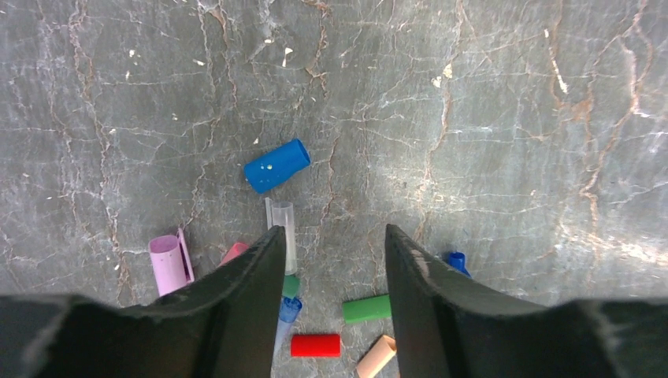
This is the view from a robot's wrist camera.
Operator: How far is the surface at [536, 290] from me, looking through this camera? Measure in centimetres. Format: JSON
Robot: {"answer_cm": 20.5}
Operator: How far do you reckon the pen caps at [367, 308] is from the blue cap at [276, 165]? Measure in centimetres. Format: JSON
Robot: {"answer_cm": 9.8}
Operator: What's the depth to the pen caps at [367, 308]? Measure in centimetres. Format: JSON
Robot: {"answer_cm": 19.9}
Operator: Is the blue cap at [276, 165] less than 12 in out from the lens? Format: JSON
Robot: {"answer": true}
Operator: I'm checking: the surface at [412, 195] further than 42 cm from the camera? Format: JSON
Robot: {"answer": false}
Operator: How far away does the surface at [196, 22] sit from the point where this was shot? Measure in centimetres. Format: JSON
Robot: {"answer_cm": 15.9}
